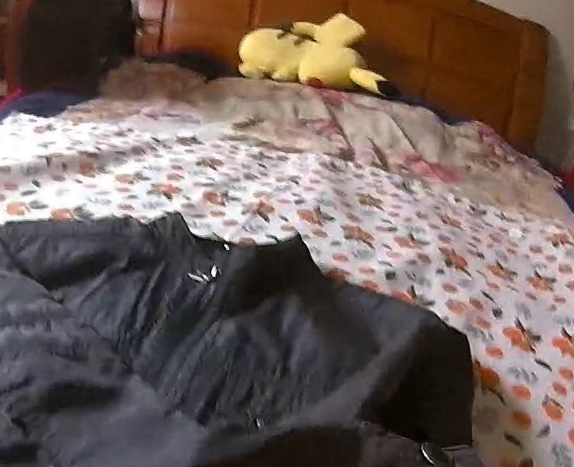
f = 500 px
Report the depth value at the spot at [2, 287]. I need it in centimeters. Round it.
Roughly 38 centimeters from the viewpoint.
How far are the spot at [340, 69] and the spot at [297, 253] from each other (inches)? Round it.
It comes to 47 inches.
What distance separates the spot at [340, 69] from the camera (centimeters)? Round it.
Looks like 155 centimeters.
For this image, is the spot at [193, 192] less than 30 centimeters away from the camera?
no
